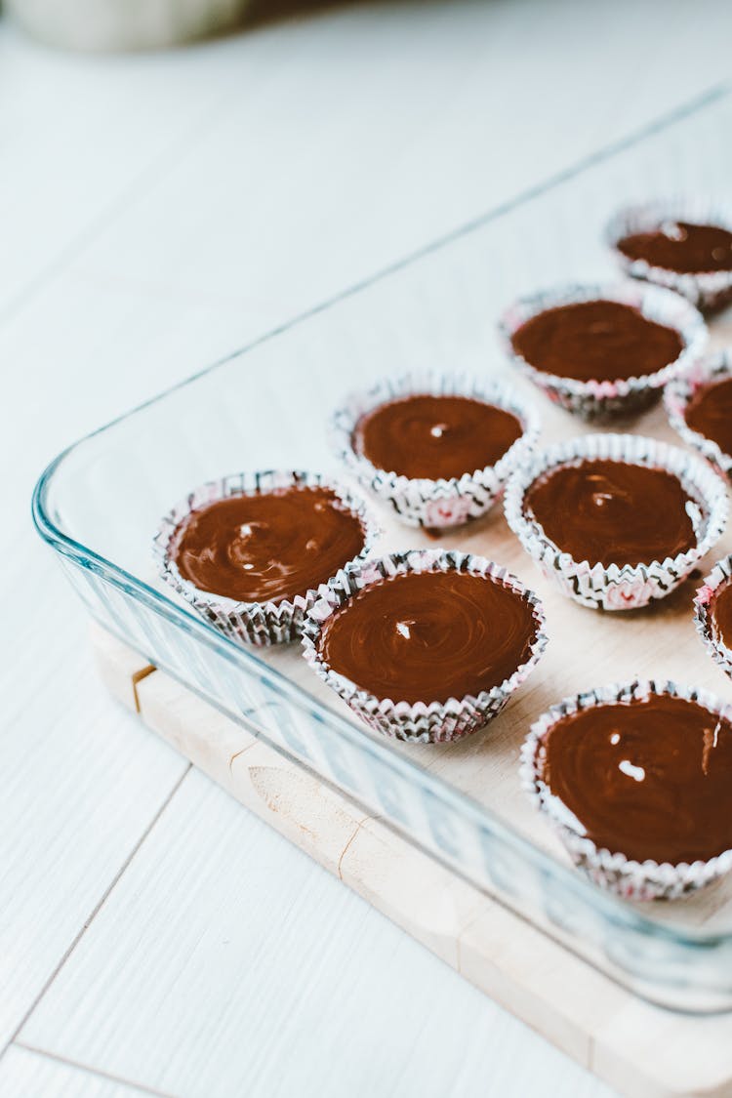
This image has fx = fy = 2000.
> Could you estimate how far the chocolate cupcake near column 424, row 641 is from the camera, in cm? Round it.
about 57 cm
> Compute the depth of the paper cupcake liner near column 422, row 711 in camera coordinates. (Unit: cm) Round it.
about 55 cm
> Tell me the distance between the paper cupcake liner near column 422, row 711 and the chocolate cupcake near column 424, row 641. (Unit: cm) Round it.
about 3 cm
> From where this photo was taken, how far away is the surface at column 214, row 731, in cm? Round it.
about 58 cm
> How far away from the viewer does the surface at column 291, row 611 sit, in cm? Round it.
about 59 cm
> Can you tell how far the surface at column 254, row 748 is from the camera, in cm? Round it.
about 57 cm
